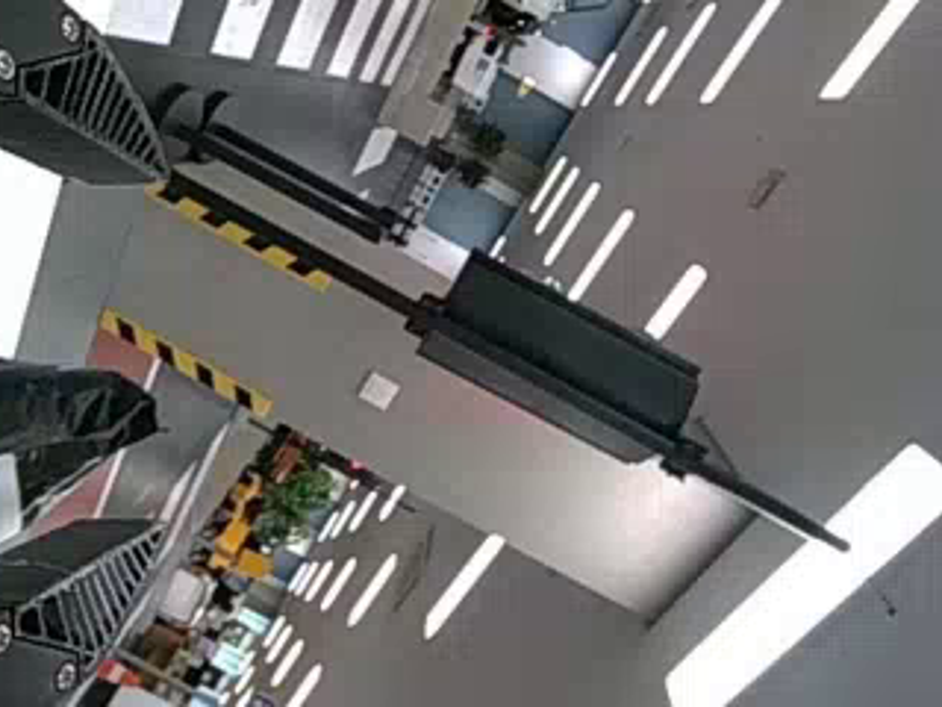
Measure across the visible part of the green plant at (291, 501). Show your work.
Actual size ≈ 123.9 cm
Edge pixels: (265, 542), (316, 466)
Size in pixels = √((316 - 265)² + (542 - 466)²) = 92 px
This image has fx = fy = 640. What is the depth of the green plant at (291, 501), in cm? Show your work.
Depth = focal length · actual size / size in pixels = 640 · 123.9 / 92 = 861.9 cm
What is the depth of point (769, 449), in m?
2.603
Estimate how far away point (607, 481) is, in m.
2.515
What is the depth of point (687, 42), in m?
7.665
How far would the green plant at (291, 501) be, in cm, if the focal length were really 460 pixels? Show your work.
Depth = focal length · actual size / size in pixels = 460 · 123.9 / 92 = 619.5 cm
